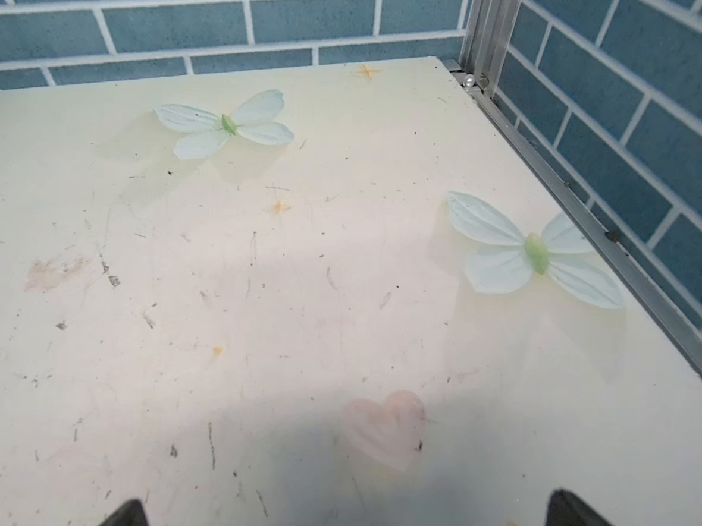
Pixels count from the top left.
**How do the surface at column 30, row 348 and the surface at column 309, row 134 compare, which is closer to the camera?
A) the surface at column 309, row 134
B) the surface at column 30, row 348**
B

**Determine whether the surface at column 549, row 311 or the surface at column 284, row 439 is closer to the camera.
A) the surface at column 549, row 311
B) the surface at column 284, row 439**
B

**Give me the range from the camera to the surface at column 37, row 66.
A) 368 mm
B) 537 mm**
A

